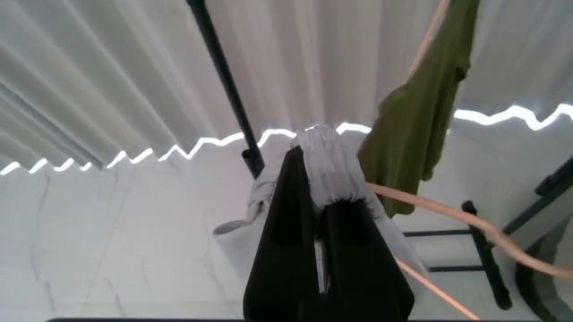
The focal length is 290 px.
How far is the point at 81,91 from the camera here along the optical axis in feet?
4.337

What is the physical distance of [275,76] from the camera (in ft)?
4.226

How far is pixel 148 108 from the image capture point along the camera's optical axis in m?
1.431

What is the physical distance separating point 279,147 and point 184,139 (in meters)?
0.539

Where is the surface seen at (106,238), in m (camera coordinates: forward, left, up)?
(1.462, 0.912, -0.389)

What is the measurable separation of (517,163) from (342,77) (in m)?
0.905

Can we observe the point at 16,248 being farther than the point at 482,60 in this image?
Yes

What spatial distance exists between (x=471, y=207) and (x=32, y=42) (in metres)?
1.886

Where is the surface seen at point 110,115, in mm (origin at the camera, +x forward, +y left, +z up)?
(1456, 885, 237)

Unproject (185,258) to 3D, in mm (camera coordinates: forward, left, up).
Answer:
(1326, 455, -446)

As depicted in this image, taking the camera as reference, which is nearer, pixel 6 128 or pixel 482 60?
pixel 482 60

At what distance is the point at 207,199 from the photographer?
4.898 feet

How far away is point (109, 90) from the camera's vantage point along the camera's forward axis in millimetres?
1326

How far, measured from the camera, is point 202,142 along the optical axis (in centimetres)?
168.6

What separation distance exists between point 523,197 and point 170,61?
63.53 inches

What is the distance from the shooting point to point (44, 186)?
173.7 centimetres

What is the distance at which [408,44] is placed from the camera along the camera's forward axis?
112.2 centimetres

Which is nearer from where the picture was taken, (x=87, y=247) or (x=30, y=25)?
(x=30, y=25)

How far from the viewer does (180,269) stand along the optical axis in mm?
1299

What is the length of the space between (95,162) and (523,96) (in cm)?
230.0

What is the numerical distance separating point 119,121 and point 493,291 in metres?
1.815
